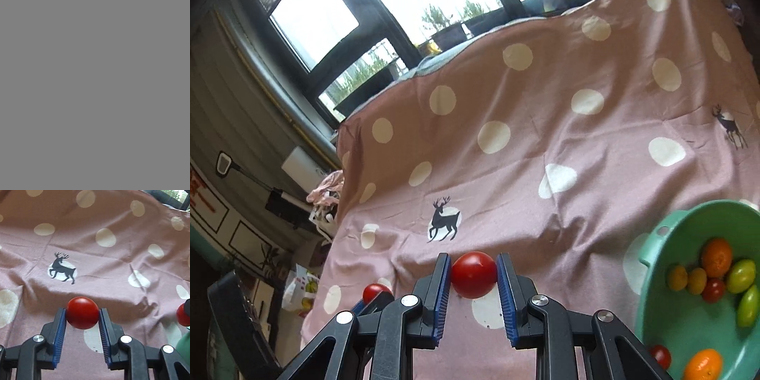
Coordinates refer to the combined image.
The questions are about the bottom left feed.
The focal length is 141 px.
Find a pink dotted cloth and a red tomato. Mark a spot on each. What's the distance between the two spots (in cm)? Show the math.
Pink dotted cloth: pixel (37, 255), depth ~ 33.4 cm
Red tomato: pixel (82, 314), depth ~ 10.8 cm
Gap across the image ~ 14.1 cm
Depth gap = 33.4 - 10.8 = 22.6 cm
Straight-line distance = sqrt(gap across the image**2 + depth gap**2) = sqrt(14.1**2 + 22.6**2) = 26.6 cm
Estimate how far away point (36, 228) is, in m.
0.410
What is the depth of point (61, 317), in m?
0.107
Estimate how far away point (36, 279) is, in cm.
24.4
